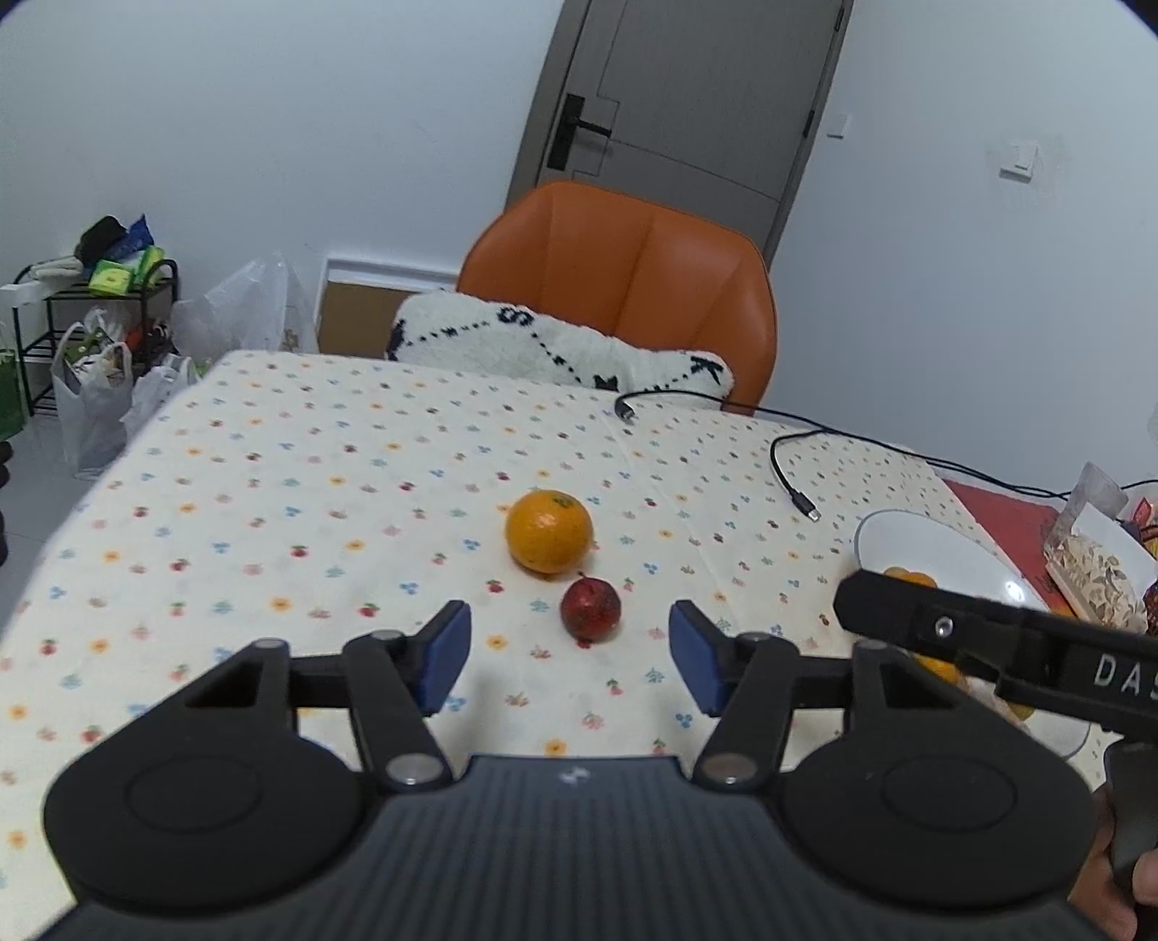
1. what is distance of the flowered tablecloth at (305, 464) to the camera
[1] 153 millimeters
[2] 259 millimeters
[3] 90 millimeters
2
2. Compute the norm of the vector from the orange at (548, 530) to the small red fruit at (590, 609).
[1] 63 millimeters
[2] 39 millimeters
2
3. Estimate the small red fruit at (590, 609)'s real width, not how big it looks in the image.
[1] 17 millimeters
[2] 27 millimeters
2
4. How far back from the lens is the orange at (548, 530)?
[1] 228 millimeters
[2] 130 millimeters
[3] 402 millimeters
[4] 708 millimeters
1
5. Estimate the distance between the camera and the small red fruit at (590, 609).
[1] 345 millimeters
[2] 209 millimeters
2
